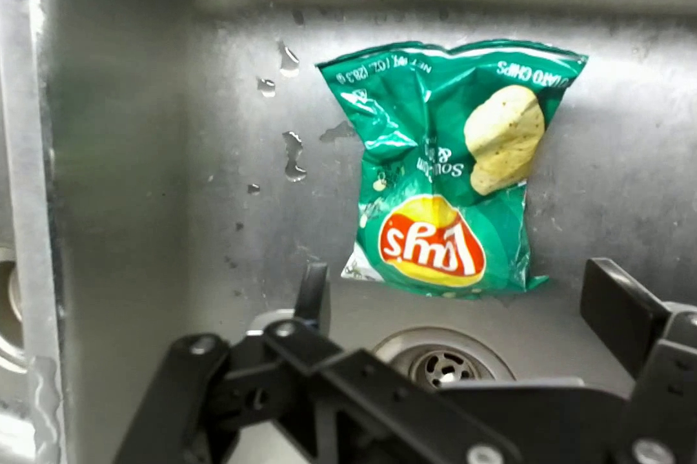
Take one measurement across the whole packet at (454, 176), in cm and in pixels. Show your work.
Actual size ≈ 12.9 cm
Edge pixels: (451, 48), (457, 297)
Size in the image = √((457 - 451)² + (297 - 48)²) = 249 px
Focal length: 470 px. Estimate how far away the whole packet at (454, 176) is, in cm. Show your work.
Depth = focal length × actual size / size in the image = 470 × 12.9 / 249 = 24.3 cm
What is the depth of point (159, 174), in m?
0.284
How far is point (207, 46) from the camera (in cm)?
29.8
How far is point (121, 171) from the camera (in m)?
0.255
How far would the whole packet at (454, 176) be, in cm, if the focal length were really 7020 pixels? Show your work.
Depth = focal length × actual size / size in the image = 7020 × 12.9 / 249 = 363.7 cm
